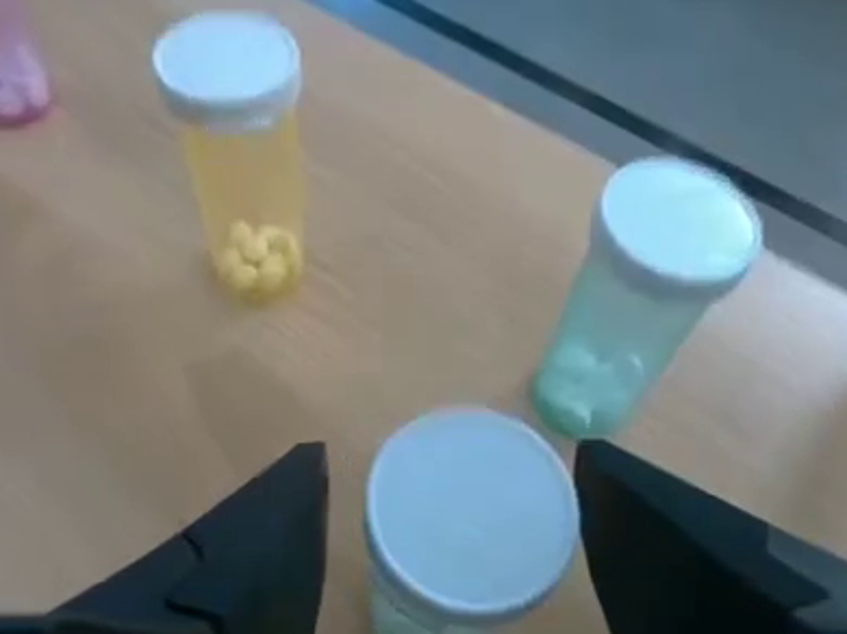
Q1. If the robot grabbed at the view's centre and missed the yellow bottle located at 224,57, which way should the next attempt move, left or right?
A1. Left.

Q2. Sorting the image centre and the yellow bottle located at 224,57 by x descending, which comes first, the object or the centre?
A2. The centre.

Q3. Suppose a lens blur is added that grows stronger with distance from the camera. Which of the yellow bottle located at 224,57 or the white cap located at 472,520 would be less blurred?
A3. The white cap.

